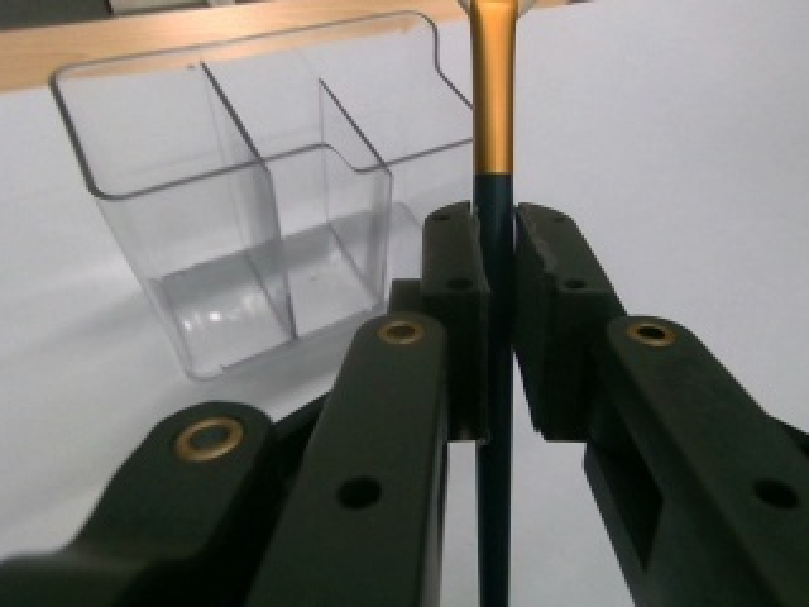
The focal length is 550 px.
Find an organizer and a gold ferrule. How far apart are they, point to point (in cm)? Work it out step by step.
Organizer: pixel (243, 256), depth ≈ 17.6 cm
Gold ferrule: pixel (496, 61), depth ≈ 10.3 cm
Offset across the image ≈ 8.2 cm
Depth offset = 17.6 − 10.3 = 7.3 cm
Distance = √(offset across the image² + depth offset²) = √(8.2² + 7.3²) = 11.0 cm
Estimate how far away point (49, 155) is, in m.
0.274
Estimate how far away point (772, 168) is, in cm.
36.5
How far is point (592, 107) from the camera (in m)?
0.373
